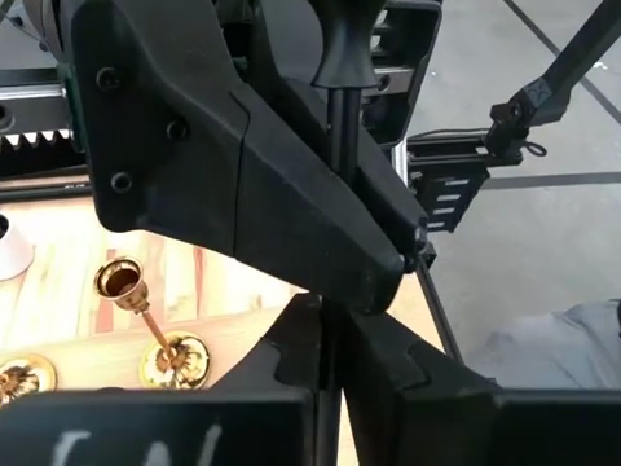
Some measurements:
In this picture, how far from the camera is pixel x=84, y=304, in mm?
579 millimeters or so.
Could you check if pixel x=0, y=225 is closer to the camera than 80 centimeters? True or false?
True
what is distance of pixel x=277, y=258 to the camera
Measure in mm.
It's about 88 millimeters away.
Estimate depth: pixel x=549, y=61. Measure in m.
About 2.731 meters.
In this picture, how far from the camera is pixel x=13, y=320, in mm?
Maybe 555 millimeters.
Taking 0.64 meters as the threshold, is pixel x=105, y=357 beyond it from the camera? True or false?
False
